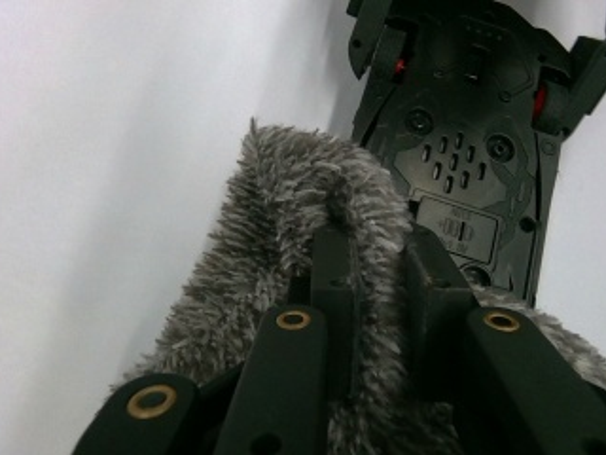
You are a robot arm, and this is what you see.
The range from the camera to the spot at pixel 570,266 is 6.0 inches.
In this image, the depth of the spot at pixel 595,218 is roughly 6.2 inches.
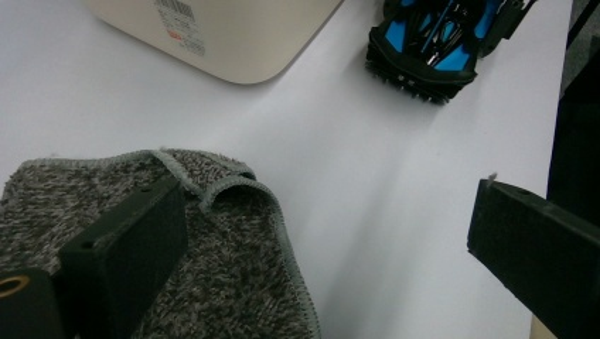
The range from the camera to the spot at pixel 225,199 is 5.7 inches.
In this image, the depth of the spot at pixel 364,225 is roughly 6.7 inches.
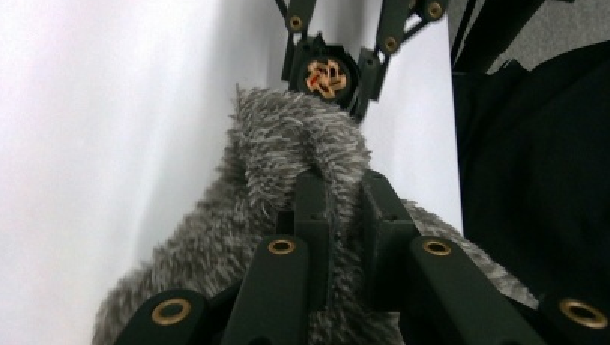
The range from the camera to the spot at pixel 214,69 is 8.0 inches.
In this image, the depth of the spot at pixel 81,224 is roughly 6.9 inches.
